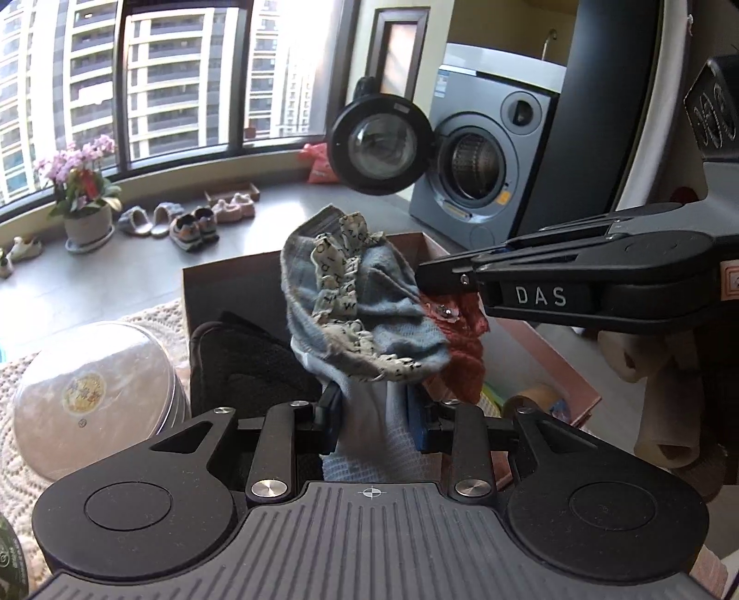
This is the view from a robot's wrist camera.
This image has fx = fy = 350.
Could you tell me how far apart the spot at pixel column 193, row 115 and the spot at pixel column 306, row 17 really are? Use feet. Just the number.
3.0
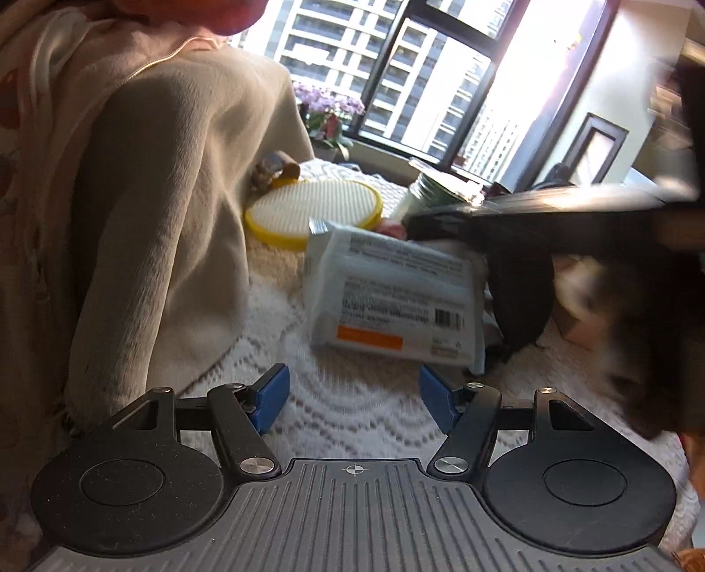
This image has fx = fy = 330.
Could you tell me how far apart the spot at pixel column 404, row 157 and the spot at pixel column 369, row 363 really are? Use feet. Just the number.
7.1
